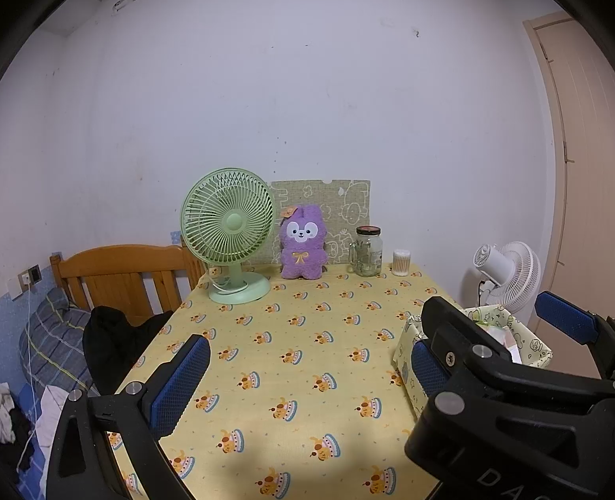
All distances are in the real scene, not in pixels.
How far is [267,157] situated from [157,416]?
76.3 cm

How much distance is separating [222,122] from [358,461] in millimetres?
888

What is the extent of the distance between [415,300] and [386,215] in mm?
337

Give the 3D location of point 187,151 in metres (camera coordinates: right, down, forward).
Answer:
(-0.401, -0.339, 0.703)

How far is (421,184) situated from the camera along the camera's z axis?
76.8 centimetres

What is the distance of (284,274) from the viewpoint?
73.1 centimetres

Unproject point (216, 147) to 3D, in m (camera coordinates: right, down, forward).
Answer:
(-0.295, -0.338, 0.708)

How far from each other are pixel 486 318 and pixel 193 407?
49.7cm

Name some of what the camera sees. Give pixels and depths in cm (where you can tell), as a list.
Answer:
- purple plush bunny (303, 246): 70.4 cm
- wooden headboard (121, 276): 78.0 cm
- cotton swab tub (401, 263): 71.1 cm
- green desk fan (232, 232): 50.0 cm
- box (531, 339)
- glass jar (368, 252)

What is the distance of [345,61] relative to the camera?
0.64 meters

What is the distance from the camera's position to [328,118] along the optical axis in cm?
70.1

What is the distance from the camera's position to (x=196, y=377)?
0.09 m

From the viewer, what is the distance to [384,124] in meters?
0.71

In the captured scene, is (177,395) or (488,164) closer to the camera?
(177,395)

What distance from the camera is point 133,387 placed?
2.45 inches

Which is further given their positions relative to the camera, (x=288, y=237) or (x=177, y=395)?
(x=288, y=237)

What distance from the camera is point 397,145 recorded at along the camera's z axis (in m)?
0.73

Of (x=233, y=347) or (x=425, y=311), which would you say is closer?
(x=425, y=311)
